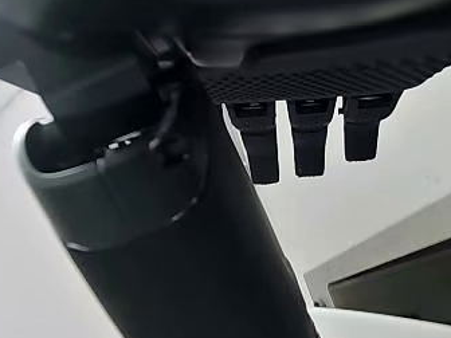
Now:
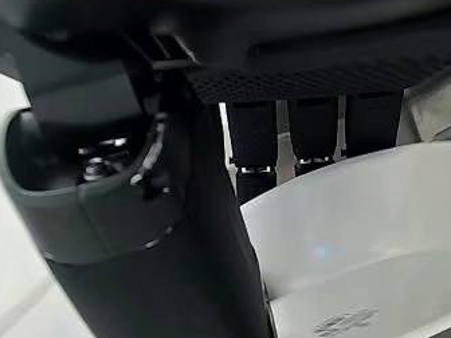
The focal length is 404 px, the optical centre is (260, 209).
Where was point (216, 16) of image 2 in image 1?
on the gripper
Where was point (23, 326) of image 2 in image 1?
out of view
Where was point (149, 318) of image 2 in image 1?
on the gripper
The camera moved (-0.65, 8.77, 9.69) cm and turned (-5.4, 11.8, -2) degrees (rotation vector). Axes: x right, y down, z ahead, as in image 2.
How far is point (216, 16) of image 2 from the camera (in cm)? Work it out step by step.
Same point in image 1: it moves with the camera, so can't triangulate
Depth: about 4.8 cm
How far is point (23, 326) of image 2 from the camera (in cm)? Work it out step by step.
Same point in image 1: out of view, so can't triangulate
Depth: about 37.0 cm
